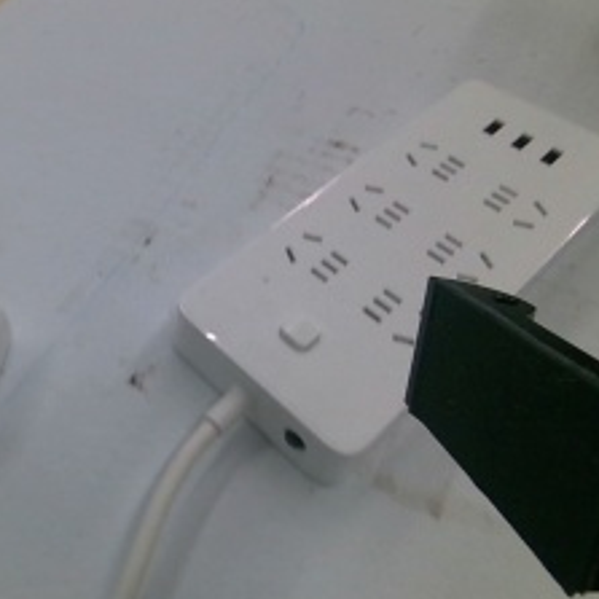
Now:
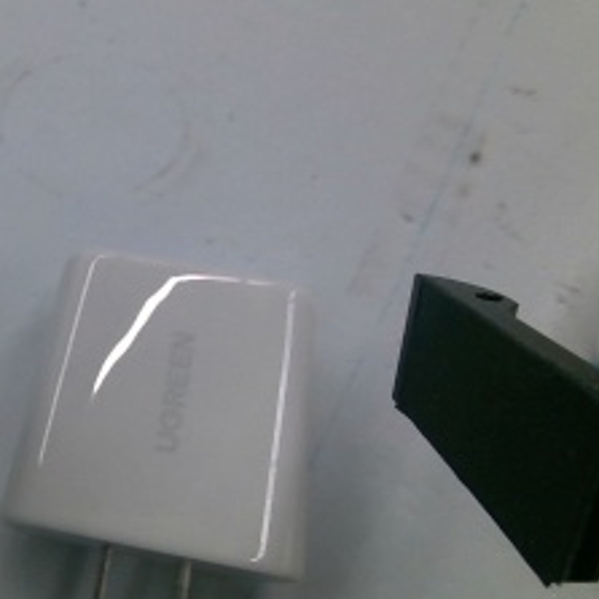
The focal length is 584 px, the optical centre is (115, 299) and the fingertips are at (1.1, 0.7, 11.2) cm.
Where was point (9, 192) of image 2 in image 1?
out of view
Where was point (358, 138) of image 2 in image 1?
[85, 234]
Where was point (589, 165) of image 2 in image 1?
[209, 243]
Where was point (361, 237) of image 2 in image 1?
[72, 285]
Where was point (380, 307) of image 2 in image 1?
[71, 319]
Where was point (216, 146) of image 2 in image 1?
[8, 241]
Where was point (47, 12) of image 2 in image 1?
out of view
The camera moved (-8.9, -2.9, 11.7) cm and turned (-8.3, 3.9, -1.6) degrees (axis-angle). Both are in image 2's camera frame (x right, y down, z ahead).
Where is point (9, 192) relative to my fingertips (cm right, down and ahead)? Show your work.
In image 1: out of view, so can't triangulate
Depth by eye ≈ 12.8 cm
Right of the camera = (x − centre x) × depth ÷ focal length = (9 − 115) × 12.8 ÷ 584 = -2.3 cm
Down from the camera = (y − centre y) × depth ÷ focal length = (192 − 299) × 12.8 ÷ 584 = -2.3 cm
Offset = (right, down, depth) − fingertips = (-2.3, -2.3, 12.8) − (1.1, 0.7, 11.2) = (-3.4, -3.0, 1.6) cm
If I closed now, would that point be between the fingertips? no
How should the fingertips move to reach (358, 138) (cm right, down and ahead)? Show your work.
In image 1: (85, 234)
Lens distortion: small
Without the rotation = (85, 234) rotated by (8.3, -3.9, 1.6) degrees = (47, 144)
Disparity in x = 47 − 358 = -311 px
Pixels from centre = 47 − 115 = -68 px
Depth = (focal length × move right − pixels from centre × move ahead) ÷ disparity = (584 × (-8.9) − (-68) × 11.7) ÷ (-311) = (-5197.6 − (-795.6)) ÷ (-311) = -4402 ÷ (-311) = 14.2 cm
Right of the camera = (x − centre x) × depth ÷ focal length = (358 − 115) × 14.2 ÷ 584 = 5.9 cm
Down from the camera = (y − centre y) × depth ÷ focal length = (138 − 299) × 14.2 ÷ 584 = -3.9 cm
Offset = (right, down, depth) − fingertips = (5.9, -3.9, 14.2) − (1.1, 0.7, 11.2) = (4.8, -4.6, 3.0) cm
If I closed now, would that point be between the fingertips? no
